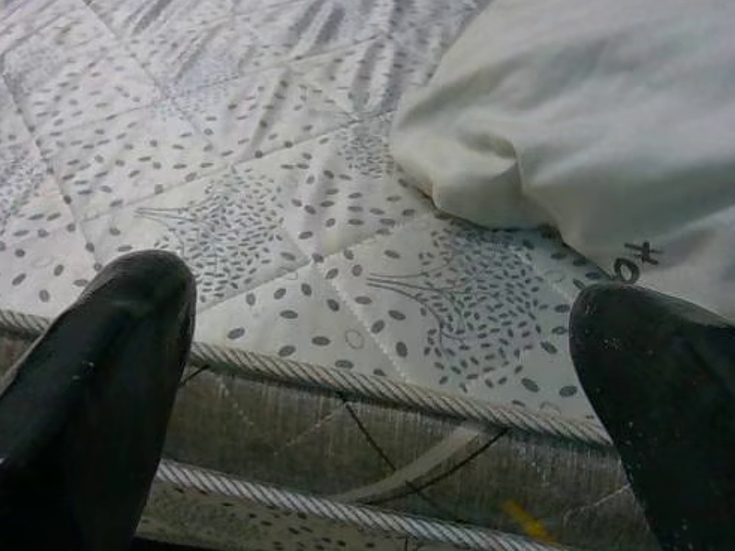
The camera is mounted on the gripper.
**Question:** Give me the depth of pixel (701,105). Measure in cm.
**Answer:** 25.8cm or so.

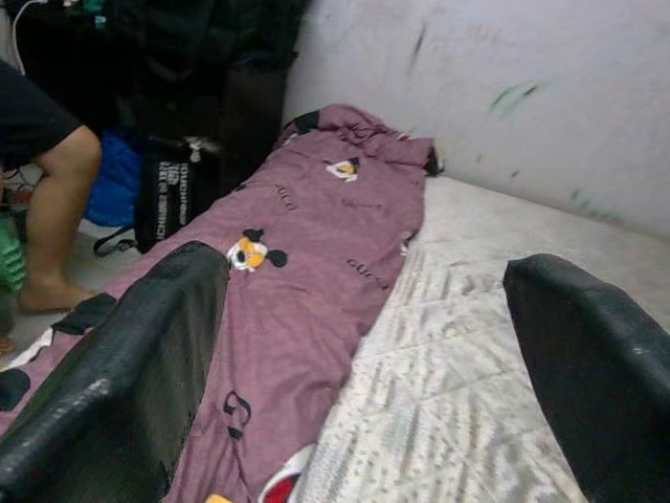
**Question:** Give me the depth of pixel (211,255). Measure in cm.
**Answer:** 9.1cm or so.

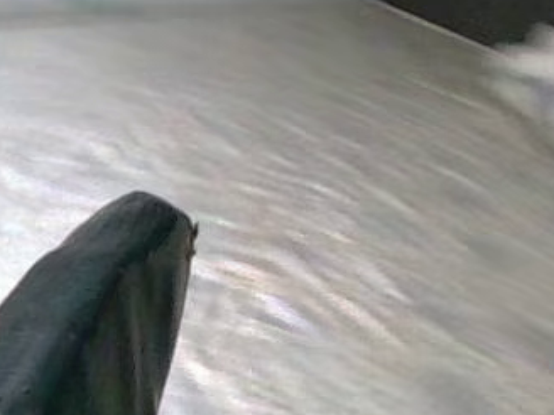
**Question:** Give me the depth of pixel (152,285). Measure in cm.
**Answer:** 8.8cm or so.

